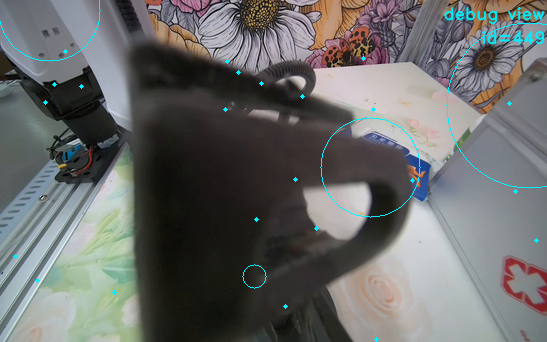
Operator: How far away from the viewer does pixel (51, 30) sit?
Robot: 0.217m
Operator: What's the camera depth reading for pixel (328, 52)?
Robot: 0.556m
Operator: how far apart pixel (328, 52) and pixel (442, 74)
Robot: 0.296m
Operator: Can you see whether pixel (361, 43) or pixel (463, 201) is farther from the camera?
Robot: Pixel (361, 43)
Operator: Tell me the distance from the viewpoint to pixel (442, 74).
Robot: 0.493m
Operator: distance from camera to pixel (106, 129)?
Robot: 0.345m
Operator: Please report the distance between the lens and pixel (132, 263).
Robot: 0.231m
